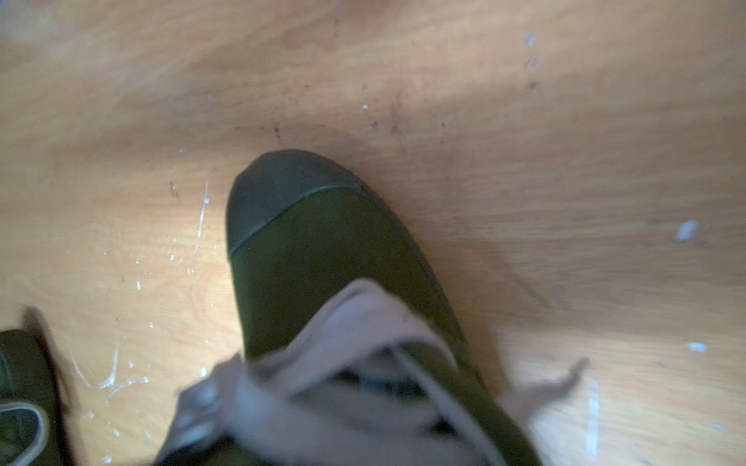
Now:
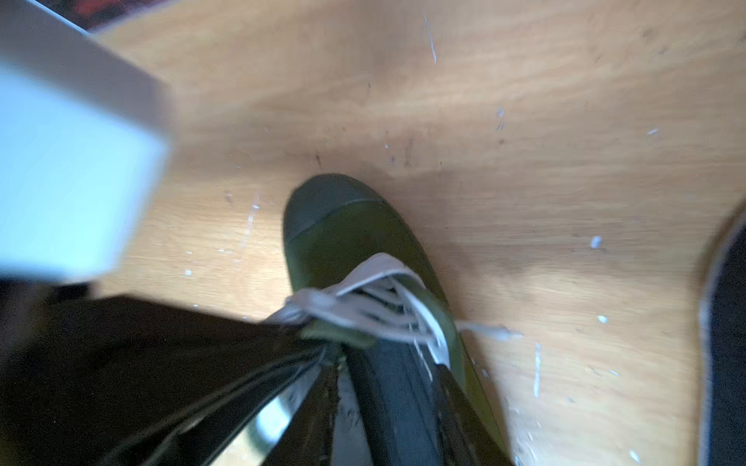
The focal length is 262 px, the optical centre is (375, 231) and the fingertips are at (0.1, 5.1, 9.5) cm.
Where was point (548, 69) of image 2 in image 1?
out of view
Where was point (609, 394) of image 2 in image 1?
[705, 456]
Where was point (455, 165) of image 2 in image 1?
[463, 126]
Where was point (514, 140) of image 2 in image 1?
[553, 80]
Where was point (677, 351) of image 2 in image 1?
out of view
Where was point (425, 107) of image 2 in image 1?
[417, 44]
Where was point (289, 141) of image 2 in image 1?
[239, 111]
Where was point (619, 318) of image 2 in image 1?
[724, 346]
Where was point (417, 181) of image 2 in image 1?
[411, 154]
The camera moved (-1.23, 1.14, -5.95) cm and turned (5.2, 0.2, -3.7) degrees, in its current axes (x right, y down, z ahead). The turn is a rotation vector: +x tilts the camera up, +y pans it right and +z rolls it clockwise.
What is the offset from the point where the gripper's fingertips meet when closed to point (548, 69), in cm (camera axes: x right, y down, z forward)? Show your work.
Match in image 1: out of view, so can't triangulate
Depth by eye ~ 19.1 cm
Right of the camera ~ 12.7 cm
Down from the camera ~ -11.0 cm
From the fingertips = (right, down, depth) - fingertips = (12.7, -11.0, 19.1) - (0.1, 5.1, 9.5) = (12.6, -16.1, 9.6) cm
Is that point where the fingertips would close? no
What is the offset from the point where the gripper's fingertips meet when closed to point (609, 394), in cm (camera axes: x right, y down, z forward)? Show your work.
Match in image 1: (705, 456)
Lens distortion: small
Corrected for the turn = (705, 456) rotated by (-5.2, -0.2, 3.7) degrees = (716, 523)
Disparity in y = 523 - 394 = 129 px
Pixels from centre = 523 - 231 = 292 px
Depth = (focal length * move down - pixels from centre * move ahead) / disparity = (262 * 1.14 - 292 * (-5.95)) / 129 = (298.68 - (-1737.4)) / 129 = 2036.08 / 129 = 15.8 cm
Right of the camera ~ 14.2 cm
Down from the camera ~ 9.2 cm
From the fingertips = (right, down, depth) - fingertips = (14.2, 9.2, 15.8) - (0.1, 5.1, 9.5) = (14.1, 4.1, 6.3) cm
Is that point where the fingertips would close? no
